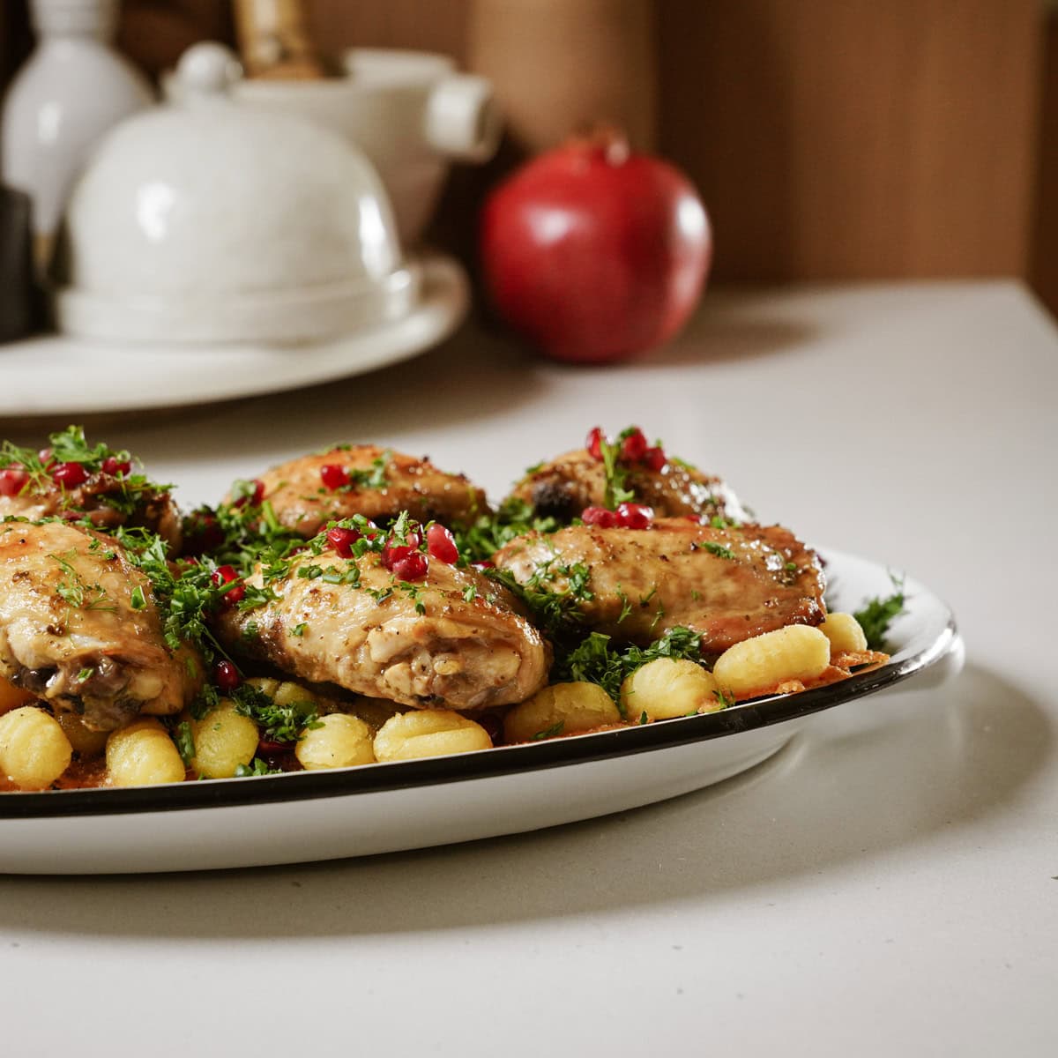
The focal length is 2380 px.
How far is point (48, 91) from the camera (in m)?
1.170
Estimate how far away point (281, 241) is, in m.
1.009
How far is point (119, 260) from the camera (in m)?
1.011
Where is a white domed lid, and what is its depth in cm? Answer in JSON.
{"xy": [227, 226], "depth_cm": 100.1}
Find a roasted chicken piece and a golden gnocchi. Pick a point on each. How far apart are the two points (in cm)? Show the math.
Roasted chicken piece: pixel (673, 578), depth ≈ 60.7 cm
Golden gnocchi: pixel (772, 659), depth ≈ 57.9 cm
Gap in the image plane ≈ 3.0 cm
Depth gap = 60.7 - 57.9 = 2.8 cm
Distance = √(gap in the image plane² + depth gap²) = √(3.0² + 2.8²) = 4.1 cm
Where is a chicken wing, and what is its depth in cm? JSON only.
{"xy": [392, 633], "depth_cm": 55.6}
